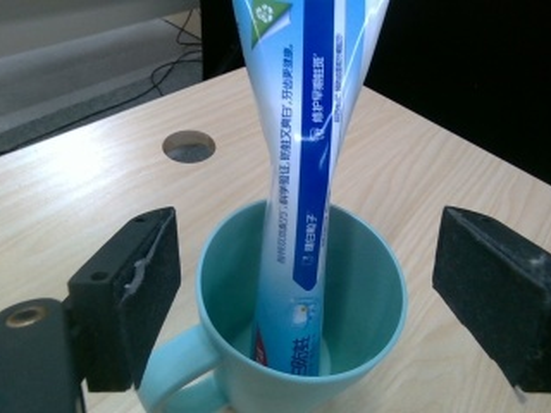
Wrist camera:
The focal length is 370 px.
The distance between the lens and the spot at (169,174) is 32 cm.
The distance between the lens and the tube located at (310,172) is 13 cm.
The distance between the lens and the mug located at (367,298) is 18 cm.
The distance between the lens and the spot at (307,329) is 16 cm.
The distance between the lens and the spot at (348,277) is 20 cm.
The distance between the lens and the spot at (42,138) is 130 cm.
